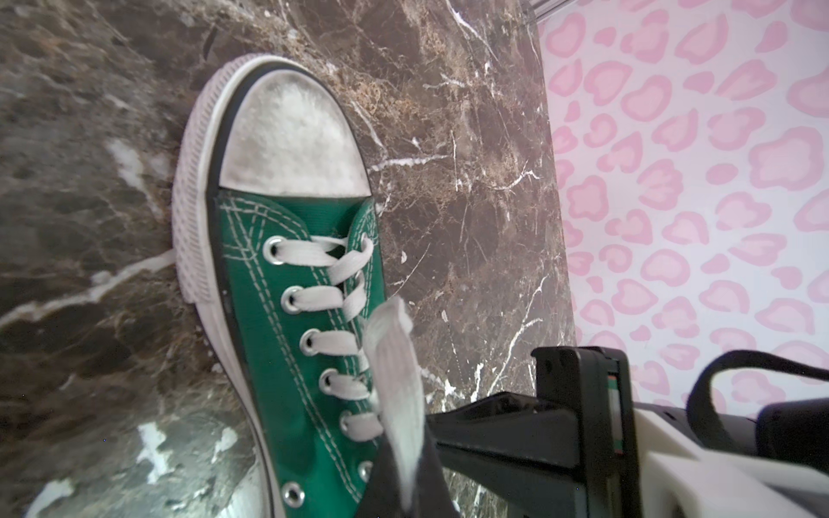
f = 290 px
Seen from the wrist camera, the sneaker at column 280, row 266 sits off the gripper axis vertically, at 39 millimeters up.
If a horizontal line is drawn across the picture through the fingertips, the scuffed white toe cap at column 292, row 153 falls above it.
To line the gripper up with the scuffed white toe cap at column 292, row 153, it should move 40 millimeters to the left and 72 millimeters up.
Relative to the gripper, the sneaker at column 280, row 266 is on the left.
